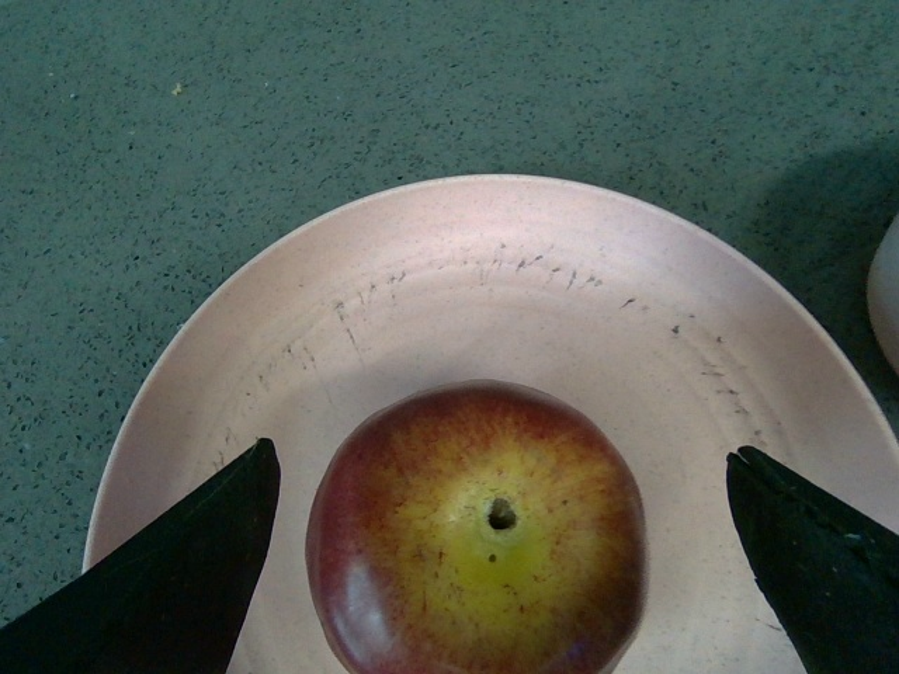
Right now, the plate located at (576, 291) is 0.115 metres from the gripper tips.
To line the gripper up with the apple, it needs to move 0.004 metres left.
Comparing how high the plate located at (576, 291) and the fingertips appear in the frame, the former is higher.
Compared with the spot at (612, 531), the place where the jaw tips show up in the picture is higher.
